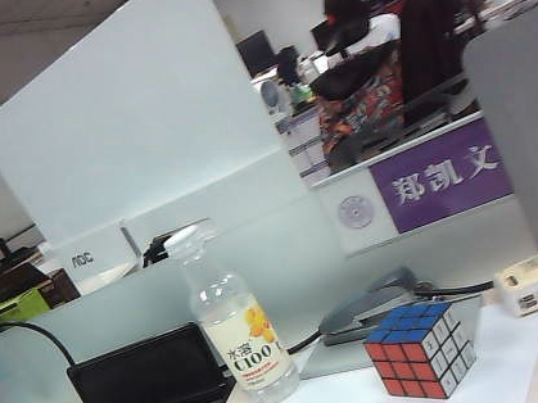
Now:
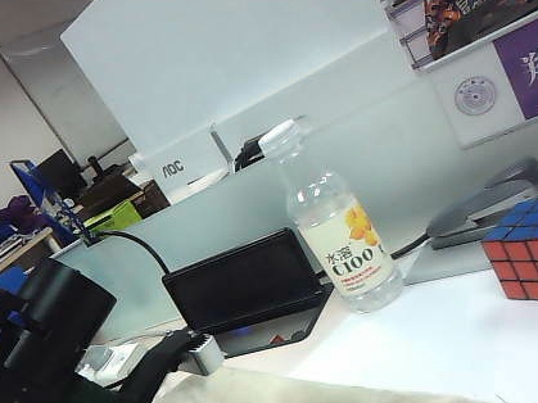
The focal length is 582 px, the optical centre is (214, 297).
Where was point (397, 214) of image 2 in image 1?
[293, 312]
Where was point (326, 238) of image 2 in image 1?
[228, 334]
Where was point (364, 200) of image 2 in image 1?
[261, 300]
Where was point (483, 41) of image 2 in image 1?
[360, 166]
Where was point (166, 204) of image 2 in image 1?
[75, 295]
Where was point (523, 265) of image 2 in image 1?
[400, 364]
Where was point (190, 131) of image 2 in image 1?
[100, 225]
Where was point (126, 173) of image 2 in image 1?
[34, 261]
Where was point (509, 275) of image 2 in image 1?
[389, 373]
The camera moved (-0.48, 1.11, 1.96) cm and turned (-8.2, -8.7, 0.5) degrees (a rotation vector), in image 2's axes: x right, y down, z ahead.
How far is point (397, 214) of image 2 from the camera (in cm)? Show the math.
In image 1: (293, 312)
Lens distortion: small
With the camera's turn undone = (293, 312) rotated by (8.2, 8.7, -0.5) degrees = (386, 226)
Shift in y = 226 - 214 = 12 px
Pixels from centre = 226 - 297 = -71 px
Depth = (focal length * move down - pixels from centre * move ahead) / shift = (582 * 1.11 - (-71) * 1.96) / 12 = (646.02 - (-139.16)) / 12 = 785.18 / 12 = 65.4 cm
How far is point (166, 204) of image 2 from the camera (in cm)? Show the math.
In image 1: (75, 295)
Lens distortion: small
With the camera's turn undone = (75, 295) rotated by (8.2, 8.7, -0.5) degrees = (165, 213)
Shift in y = 213 - 204 = 9 px, too small to triangulate
Depth: about 120.5 cm
